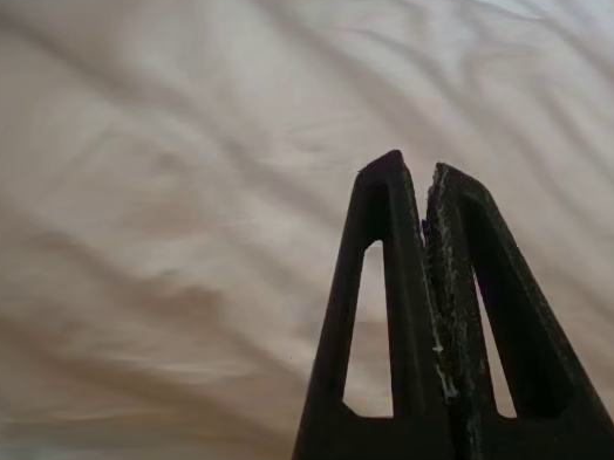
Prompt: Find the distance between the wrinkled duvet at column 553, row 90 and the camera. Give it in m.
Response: 0.384 m

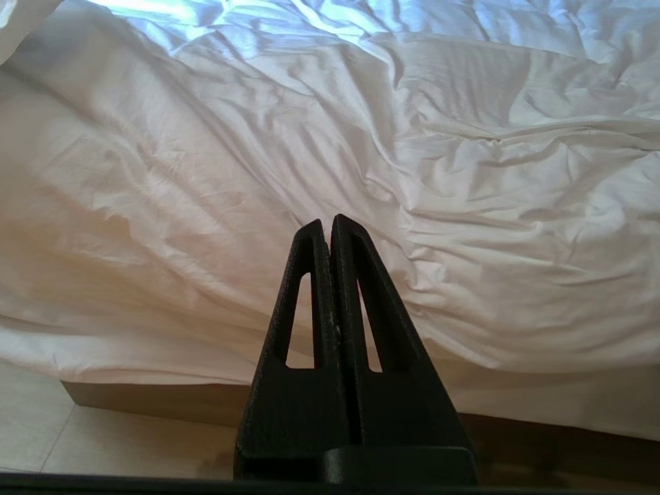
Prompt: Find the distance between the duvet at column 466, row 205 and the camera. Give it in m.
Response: 0.403 m

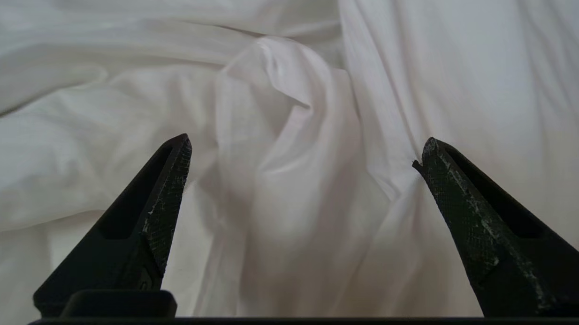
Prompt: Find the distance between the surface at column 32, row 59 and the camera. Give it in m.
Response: 0.144 m

